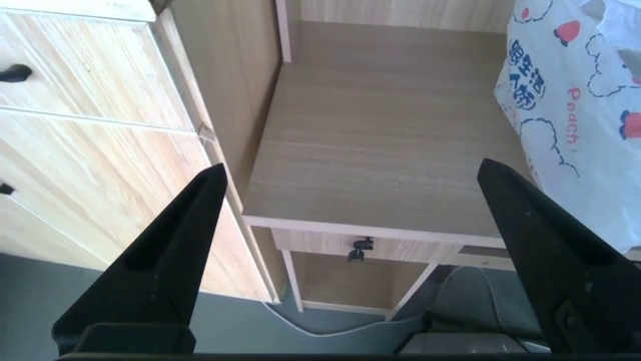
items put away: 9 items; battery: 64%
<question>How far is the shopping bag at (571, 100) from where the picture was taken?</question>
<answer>The shopping bag at (571, 100) sits 0.378 m from the camera.</answer>
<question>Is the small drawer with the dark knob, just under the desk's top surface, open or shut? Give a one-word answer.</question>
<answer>Shut</answer>
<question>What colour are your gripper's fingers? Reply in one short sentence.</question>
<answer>The gripper's fingers are black.</answer>
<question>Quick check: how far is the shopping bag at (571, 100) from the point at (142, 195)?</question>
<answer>The shopping bag at (571, 100) and the point at (142, 195) sit about 0.595 m from each other.</answer>
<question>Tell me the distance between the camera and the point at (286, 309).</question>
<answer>Looking through the camera, the point at (286, 309) is about 1.057 m away.</answer>
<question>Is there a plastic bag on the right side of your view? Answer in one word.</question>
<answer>Yes</answer>
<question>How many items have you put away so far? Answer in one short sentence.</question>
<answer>I have put away 9 items so far.</answer>
